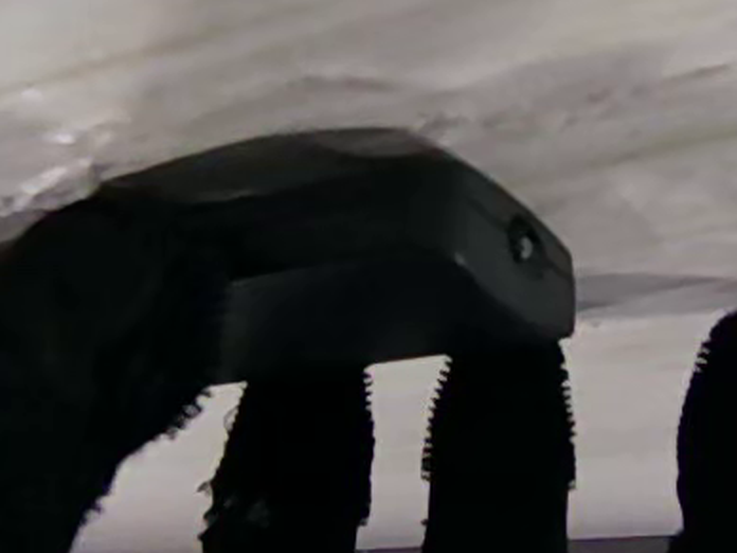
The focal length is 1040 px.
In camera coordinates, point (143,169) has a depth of 10.3 cm.
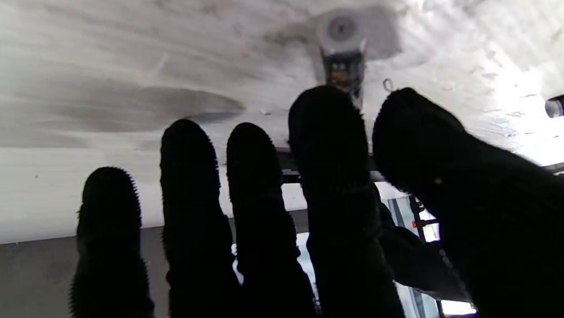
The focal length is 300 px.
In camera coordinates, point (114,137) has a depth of 10.7 cm.
